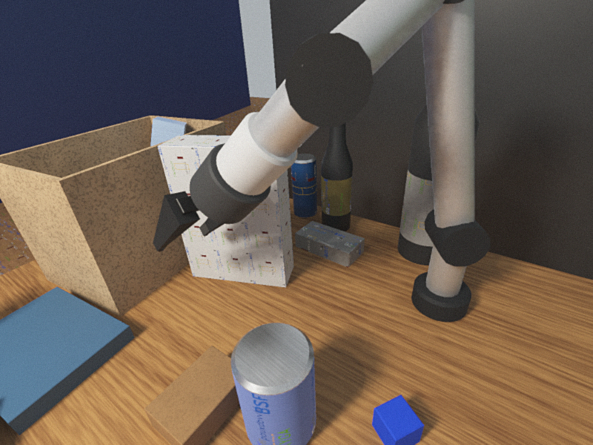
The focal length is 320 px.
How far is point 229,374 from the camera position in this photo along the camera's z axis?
1.149ft

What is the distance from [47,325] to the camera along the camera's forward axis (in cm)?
43.8

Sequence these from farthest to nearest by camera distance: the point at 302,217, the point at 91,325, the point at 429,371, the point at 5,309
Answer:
1. the point at 302,217
2. the point at 5,309
3. the point at 91,325
4. the point at 429,371

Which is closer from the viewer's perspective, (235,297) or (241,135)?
(241,135)

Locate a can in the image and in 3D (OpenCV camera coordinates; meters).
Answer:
(305, 186), at (0.018, -0.075, 0.665)

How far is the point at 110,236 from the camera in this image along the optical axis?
43.9cm

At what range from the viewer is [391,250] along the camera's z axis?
59.1cm

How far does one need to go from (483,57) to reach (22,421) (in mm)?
995

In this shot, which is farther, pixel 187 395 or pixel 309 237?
pixel 309 237

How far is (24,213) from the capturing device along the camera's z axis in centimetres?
46.7

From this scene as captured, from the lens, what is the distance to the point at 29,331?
0.430m

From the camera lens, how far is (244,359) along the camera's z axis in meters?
0.278

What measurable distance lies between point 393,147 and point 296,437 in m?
0.811

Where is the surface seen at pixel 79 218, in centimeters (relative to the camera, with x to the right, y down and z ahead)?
(-27.0, -0.5, 39.7)

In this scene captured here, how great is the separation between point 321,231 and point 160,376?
13.54 inches

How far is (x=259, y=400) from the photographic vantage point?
26.0cm

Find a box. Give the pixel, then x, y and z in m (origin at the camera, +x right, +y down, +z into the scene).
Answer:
[196, 400], at (-0.103, 0.182, 0.326)

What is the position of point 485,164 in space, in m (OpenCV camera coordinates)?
(0.481, -0.148, 0.810)

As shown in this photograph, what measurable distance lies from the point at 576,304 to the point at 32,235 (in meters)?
0.814

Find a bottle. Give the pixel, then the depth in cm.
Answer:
[336, 181], 59.4 cm
